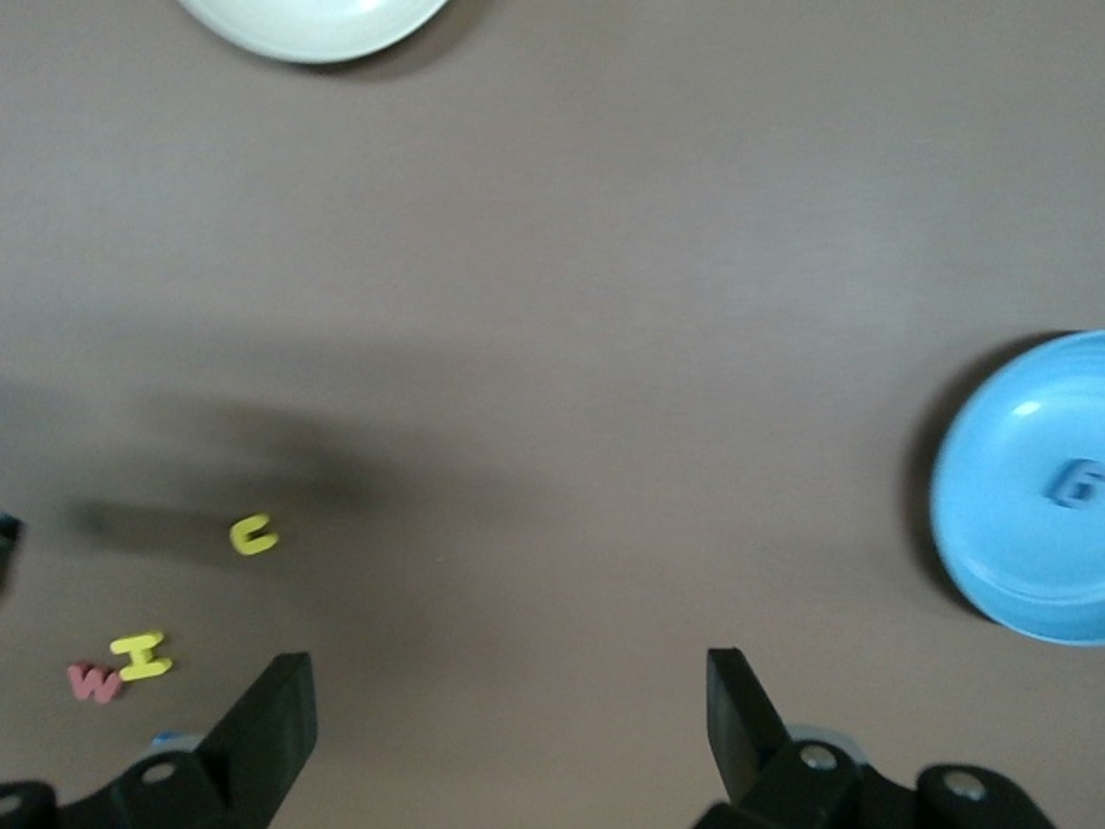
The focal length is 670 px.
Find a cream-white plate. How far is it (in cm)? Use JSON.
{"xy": [285, 30], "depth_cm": 38.7}
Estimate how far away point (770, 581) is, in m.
0.441
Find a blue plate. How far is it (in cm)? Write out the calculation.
Location: (1019, 475)
Opposite edges: (1018, 358), (1018, 631)
Size in pixels = 631 - 358 = 273 px
True size ≈ 17.4 cm
Distance from the camera = focal length * true size / size in pixels = 670 * 17.4 / 273 = 42.7 cm
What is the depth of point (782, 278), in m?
0.412
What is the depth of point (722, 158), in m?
0.402
